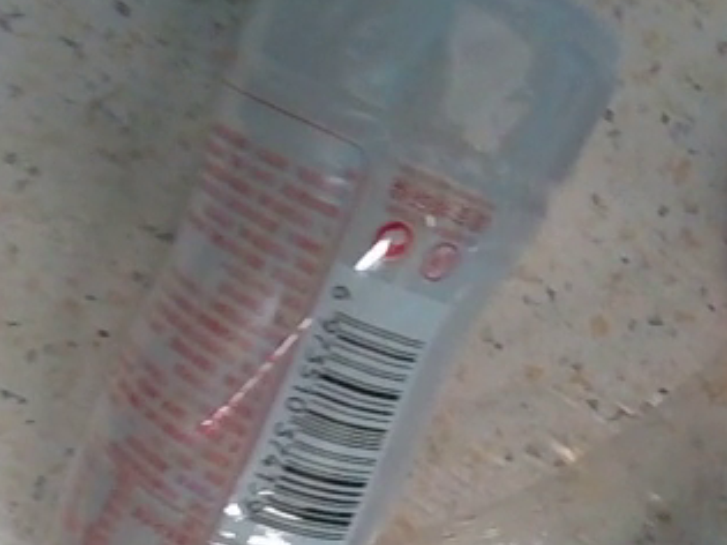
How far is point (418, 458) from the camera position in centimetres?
19.7

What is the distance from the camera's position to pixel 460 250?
0.131m

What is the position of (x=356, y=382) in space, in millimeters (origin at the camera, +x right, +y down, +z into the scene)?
(-1, 16, 132)

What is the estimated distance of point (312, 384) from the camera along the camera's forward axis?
13.0 cm

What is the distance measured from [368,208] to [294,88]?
2.0 centimetres

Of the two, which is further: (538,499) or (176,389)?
(538,499)

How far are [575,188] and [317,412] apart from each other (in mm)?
90

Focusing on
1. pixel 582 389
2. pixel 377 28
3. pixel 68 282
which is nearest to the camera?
pixel 377 28

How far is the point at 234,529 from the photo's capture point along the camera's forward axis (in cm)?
13.4

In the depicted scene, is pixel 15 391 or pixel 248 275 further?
pixel 15 391

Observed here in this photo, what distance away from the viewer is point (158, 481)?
0.439 feet

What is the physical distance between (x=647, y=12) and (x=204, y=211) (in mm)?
107

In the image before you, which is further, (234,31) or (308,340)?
(234,31)

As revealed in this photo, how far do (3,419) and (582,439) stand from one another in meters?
0.126

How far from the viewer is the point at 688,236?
203 mm

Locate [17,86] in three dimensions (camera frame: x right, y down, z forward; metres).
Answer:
(-0.067, -0.036, 0.169)

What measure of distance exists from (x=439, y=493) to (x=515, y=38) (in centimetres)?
10.6

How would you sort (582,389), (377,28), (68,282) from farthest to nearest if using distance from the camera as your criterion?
1. (582,389)
2. (68,282)
3. (377,28)

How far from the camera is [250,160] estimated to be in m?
0.129

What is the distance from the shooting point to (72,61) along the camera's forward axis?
171 millimetres

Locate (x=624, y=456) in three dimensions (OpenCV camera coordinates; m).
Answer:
(0.058, 0.041, 0.207)

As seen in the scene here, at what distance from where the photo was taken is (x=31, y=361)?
0.177 m
